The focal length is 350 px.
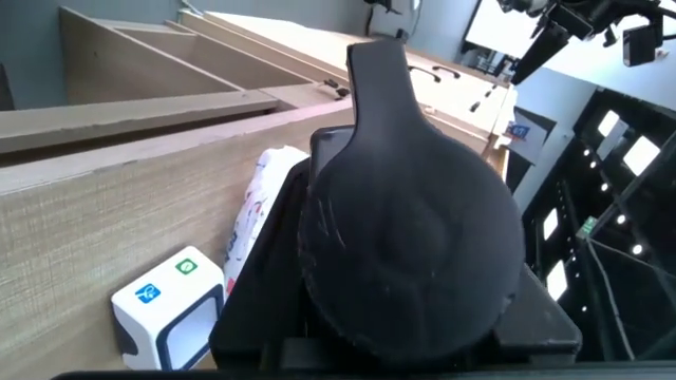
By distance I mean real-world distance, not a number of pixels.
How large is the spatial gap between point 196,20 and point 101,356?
0.94 metres

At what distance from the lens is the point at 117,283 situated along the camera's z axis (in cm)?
31.8

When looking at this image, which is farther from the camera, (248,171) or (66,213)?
(248,171)

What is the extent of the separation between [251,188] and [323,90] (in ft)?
1.13

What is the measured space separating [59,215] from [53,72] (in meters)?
0.77

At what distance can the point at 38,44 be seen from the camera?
2.413ft

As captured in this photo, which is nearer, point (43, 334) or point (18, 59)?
point (43, 334)

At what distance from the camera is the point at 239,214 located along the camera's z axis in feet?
1.41

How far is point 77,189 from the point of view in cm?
24.1

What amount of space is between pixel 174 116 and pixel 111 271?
0.18m

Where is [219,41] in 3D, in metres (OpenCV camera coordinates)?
(-0.323, -0.406, 0.944)

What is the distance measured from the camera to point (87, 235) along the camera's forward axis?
0.27 metres

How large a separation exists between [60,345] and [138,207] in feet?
0.45

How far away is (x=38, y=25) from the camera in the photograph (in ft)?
2.37

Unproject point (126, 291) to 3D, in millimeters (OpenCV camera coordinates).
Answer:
(-198, 97, 321)

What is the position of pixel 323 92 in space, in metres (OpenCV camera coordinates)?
(-0.025, -0.188, 0.671)

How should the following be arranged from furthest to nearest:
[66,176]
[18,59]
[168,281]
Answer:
[18,59], [168,281], [66,176]

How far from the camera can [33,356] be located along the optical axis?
27.7 cm

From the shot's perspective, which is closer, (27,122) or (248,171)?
(27,122)

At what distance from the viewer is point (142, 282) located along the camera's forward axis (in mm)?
328

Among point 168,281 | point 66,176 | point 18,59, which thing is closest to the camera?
point 66,176

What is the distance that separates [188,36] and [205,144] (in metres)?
0.76

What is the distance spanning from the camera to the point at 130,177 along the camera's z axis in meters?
0.27
